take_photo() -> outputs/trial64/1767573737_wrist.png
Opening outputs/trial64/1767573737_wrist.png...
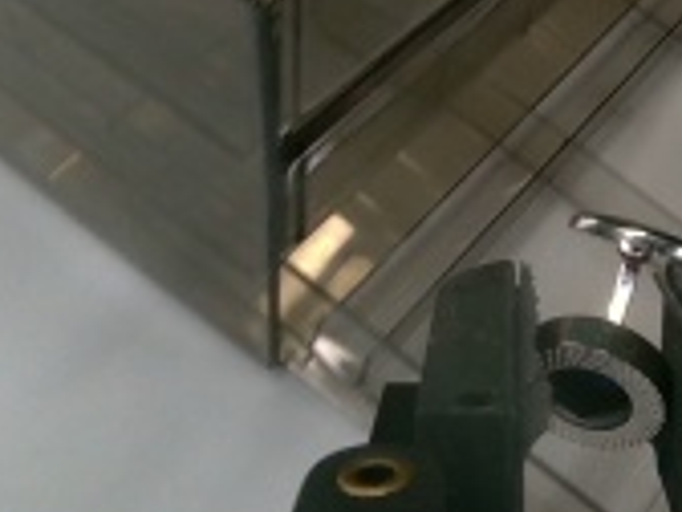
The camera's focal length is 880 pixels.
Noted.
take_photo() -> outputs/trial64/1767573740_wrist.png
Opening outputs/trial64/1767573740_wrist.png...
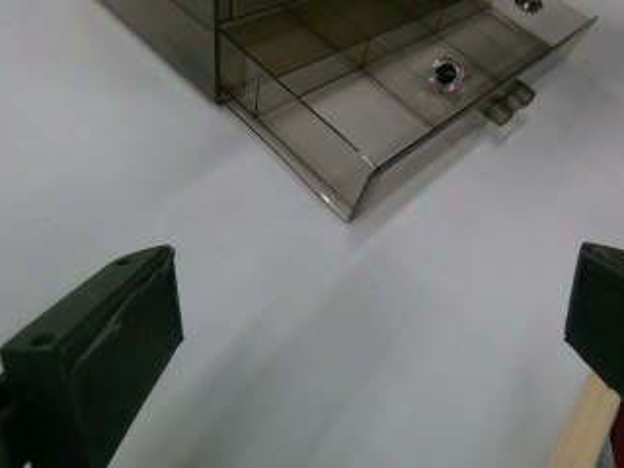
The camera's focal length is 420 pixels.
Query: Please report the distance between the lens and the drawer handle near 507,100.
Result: 20.4 centimeters.
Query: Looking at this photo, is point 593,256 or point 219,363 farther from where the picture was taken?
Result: Point 219,363.
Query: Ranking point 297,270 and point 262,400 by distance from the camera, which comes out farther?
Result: Point 297,270.
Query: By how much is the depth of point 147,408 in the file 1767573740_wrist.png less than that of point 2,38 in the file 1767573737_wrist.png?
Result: 4.3 centimeters.
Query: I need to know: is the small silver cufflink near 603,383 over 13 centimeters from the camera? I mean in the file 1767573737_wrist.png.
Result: No.
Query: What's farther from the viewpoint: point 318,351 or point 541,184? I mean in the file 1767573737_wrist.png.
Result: Point 541,184.
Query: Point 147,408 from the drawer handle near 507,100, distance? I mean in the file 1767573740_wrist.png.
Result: 20.2 centimeters.
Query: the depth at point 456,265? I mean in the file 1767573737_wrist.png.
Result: 20.2 centimeters.
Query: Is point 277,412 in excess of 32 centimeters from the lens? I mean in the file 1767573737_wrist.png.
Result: No.
